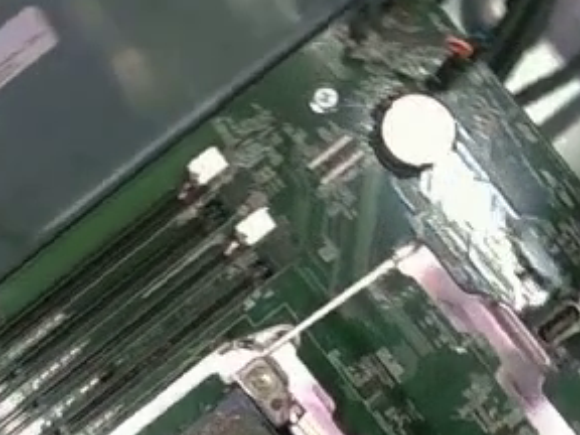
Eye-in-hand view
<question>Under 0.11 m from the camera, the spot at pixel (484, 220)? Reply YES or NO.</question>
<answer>NO</answer>
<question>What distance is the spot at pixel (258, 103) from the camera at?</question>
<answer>approx. 0.235 m</answer>
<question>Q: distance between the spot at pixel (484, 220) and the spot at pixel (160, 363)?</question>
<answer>approx. 0.102 m</answer>
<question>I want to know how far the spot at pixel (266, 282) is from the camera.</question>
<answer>approx. 0.228 m</answer>
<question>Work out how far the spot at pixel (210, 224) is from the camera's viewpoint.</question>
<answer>approx. 0.222 m</answer>
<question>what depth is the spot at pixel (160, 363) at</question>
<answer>approx. 0.220 m</answer>
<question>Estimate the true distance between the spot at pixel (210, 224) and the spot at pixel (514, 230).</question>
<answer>approx. 0.088 m</answer>
